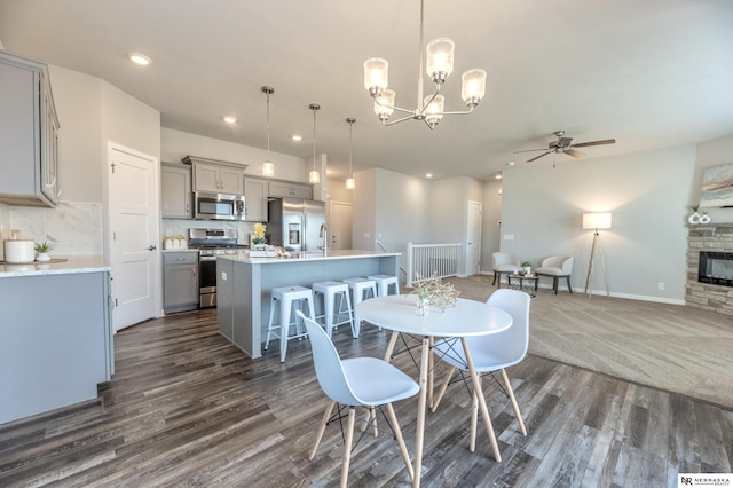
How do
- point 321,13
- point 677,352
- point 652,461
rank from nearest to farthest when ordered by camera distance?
point 652,461 → point 321,13 → point 677,352

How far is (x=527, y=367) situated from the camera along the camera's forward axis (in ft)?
9.10

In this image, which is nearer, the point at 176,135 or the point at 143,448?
the point at 143,448

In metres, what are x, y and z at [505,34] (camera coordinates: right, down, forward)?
(1.09, -1.64, 2.31)

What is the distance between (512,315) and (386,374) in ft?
3.27

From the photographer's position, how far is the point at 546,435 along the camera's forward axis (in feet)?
5.93

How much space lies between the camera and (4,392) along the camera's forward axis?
1818 mm

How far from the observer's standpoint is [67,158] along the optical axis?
301 cm

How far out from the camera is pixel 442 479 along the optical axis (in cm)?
147

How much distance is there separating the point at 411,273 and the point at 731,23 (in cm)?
527

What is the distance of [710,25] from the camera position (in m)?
2.18

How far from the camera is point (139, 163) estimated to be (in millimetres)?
3688

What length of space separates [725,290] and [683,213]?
1.36 meters

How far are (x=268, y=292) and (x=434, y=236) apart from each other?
612 centimetres

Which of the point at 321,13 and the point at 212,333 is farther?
the point at 212,333

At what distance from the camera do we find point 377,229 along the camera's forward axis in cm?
692

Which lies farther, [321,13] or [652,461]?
[321,13]

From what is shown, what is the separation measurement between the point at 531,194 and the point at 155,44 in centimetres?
706

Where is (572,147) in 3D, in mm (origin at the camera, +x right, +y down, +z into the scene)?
(3100, -1459, 4449)

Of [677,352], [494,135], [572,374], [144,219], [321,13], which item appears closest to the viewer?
[321,13]

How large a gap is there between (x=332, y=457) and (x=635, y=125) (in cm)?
552

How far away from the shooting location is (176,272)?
423 cm

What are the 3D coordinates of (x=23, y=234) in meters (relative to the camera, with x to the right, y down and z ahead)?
(-3.28, -0.09, 2.82)
